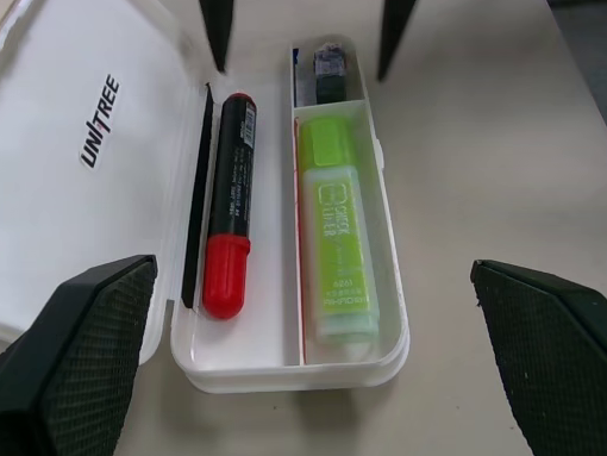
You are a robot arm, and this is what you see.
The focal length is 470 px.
Input: Which one is more in the foreground, the spot at pixel 254,308 or the spot at pixel 336,419?
Output: spot at pixel 336,419
Input: The spot at pixel 344,110 from the red marker at 226,204, distance, in centimeters? Just the number.
Output: 7.5
Input: Could you estimate how far the red marker at 226,204 is from the camera, in centimeters? Just the number.
Output: 19.3
Input: Pick the nearer of the spot at pixel 108,216 and the spot at pixel 280,42.
Output: spot at pixel 108,216
Input: What's the distance between the spot at pixel 280,42 and the spot at pixel 561,289, in centimeters? Just the number.
Output: 25.1
